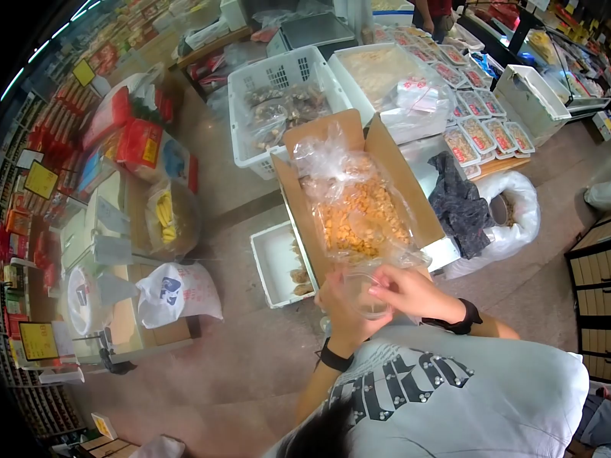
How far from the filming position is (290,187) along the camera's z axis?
1.684 ft

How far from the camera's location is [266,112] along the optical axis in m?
0.675

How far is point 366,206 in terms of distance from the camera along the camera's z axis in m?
0.655

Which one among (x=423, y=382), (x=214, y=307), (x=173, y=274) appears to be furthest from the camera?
(x=214, y=307)

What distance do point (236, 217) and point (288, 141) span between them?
44.64 inches

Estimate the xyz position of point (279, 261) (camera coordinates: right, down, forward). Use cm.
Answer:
(-15.5, 18.8, 138.3)

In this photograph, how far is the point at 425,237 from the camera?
0.463 metres

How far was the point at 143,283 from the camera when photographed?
1040 millimetres

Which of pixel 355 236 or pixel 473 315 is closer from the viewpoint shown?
pixel 473 315

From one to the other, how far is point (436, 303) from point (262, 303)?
4.230 ft

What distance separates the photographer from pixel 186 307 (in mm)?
1159

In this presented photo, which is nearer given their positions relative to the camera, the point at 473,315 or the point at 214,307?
the point at 473,315

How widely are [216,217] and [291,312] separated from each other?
32.39 inches

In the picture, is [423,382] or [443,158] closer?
[423,382]

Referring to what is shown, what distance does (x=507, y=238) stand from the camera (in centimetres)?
60.4

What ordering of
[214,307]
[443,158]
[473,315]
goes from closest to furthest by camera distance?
[473,315], [443,158], [214,307]

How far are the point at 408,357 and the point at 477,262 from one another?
35.18 inches

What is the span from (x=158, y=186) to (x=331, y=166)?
125.4 centimetres

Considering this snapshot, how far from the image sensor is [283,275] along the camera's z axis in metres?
1.346

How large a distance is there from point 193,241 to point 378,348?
1274 mm

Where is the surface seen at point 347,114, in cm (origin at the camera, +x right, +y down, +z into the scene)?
(9.2, -26.9, 50.0)

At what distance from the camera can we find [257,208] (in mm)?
1644

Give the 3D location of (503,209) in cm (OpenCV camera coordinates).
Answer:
(82.3, -9.2, 73.1)
